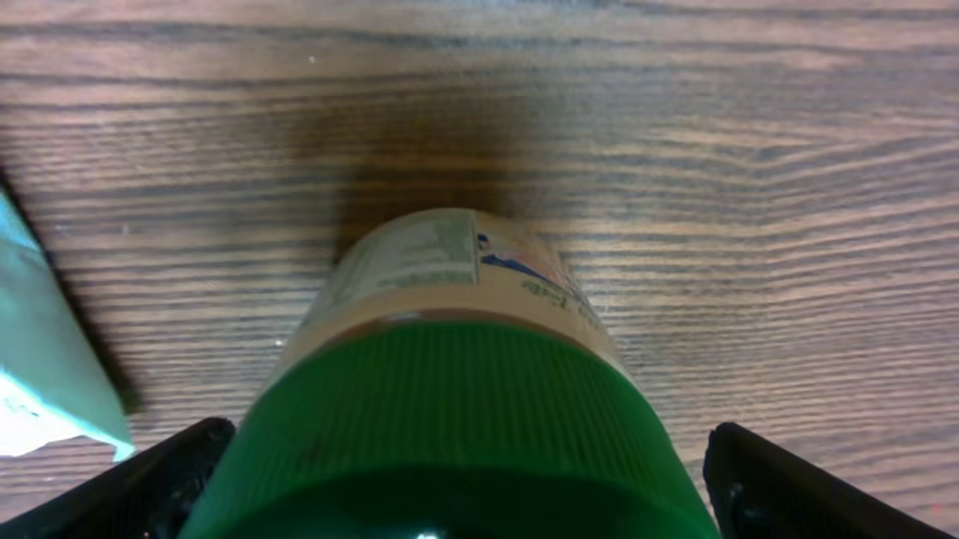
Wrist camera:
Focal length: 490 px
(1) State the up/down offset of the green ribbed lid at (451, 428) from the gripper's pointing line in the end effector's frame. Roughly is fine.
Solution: up 3 centimetres
